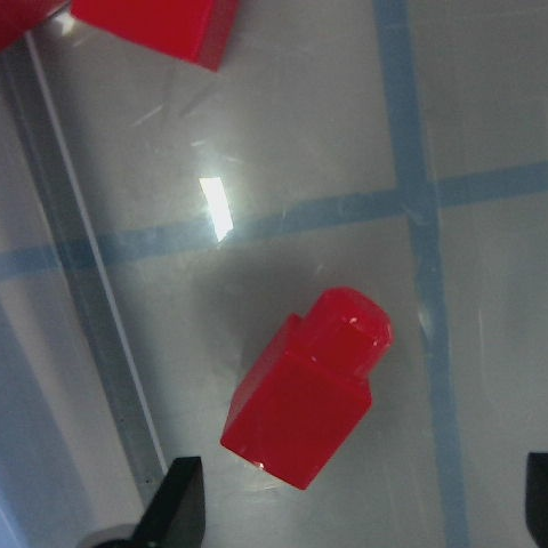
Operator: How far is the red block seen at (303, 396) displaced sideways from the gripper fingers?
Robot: left: 18 millimeters
